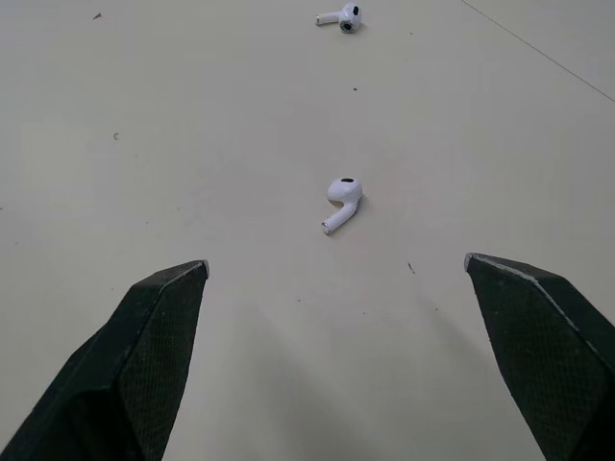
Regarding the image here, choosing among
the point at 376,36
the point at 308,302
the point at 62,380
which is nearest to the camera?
the point at 62,380

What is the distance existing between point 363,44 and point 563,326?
25.2 cm

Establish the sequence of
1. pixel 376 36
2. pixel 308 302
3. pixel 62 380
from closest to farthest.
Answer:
1. pixel 62 380
2. pixel 308 302
3. pixel 376 36

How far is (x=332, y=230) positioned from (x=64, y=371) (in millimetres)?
144

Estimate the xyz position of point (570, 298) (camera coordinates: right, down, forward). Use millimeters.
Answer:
(49, 12, 69)

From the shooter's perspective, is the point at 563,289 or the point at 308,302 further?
the point at 308,302

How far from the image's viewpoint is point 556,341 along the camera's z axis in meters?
0.07

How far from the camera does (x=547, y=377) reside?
0.226ft

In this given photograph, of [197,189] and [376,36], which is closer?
[197,189]

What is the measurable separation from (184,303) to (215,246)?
100mm

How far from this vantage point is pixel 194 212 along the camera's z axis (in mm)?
194

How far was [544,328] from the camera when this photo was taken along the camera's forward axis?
0.07m

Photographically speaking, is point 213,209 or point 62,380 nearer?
point 62,380

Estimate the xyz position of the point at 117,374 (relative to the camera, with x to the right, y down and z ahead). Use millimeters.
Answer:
(-29, 22, 57)

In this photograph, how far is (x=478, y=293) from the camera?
9.8 cm

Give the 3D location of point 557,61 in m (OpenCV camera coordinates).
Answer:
(0.187, -0.129, 0.274)

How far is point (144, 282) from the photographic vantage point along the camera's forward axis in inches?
3.00

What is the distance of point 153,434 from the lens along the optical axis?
6.6cm

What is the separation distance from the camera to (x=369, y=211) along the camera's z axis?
0.647 feet

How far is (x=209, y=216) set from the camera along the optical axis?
0.632 ft

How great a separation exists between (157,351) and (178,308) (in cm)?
1.4
